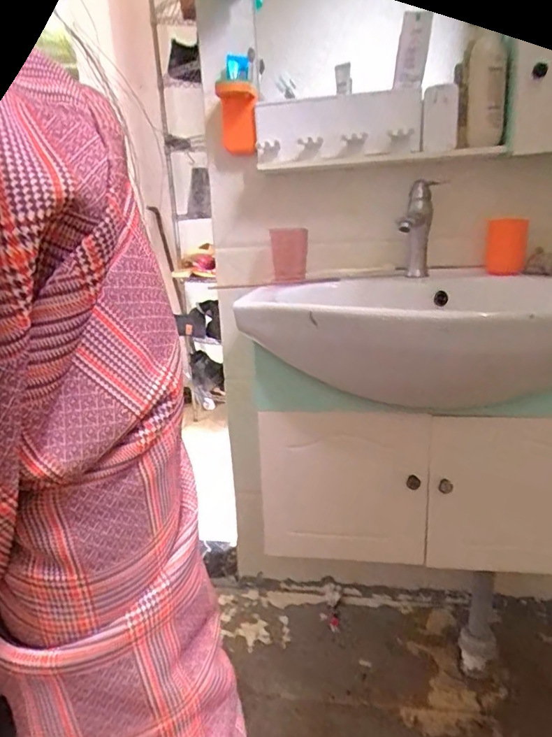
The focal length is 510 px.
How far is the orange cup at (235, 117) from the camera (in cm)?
96.1
